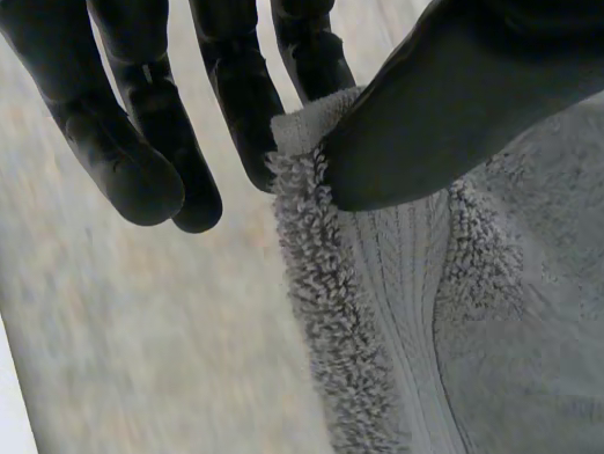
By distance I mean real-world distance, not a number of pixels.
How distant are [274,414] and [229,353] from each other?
0.089 metres

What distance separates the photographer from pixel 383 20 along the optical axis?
1.835ft

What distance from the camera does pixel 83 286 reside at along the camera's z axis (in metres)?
0.540

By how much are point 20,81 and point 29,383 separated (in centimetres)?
37.7

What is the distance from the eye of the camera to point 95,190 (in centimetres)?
55.3

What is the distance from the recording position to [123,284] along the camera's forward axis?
21.36 inches

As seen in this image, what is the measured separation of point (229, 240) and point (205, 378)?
16.8cm

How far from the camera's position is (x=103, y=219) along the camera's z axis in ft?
1.802

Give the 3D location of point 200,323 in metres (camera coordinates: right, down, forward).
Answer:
(-0.122, 0.117, 0.543)

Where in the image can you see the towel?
[514,356]

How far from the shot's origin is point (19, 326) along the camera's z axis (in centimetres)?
53.1

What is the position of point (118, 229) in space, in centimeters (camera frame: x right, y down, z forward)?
(-22.5, 0.4, 54.9)

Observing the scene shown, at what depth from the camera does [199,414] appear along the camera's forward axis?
0.532 metres

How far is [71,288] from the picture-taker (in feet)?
1.768

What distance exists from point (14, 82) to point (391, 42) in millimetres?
477
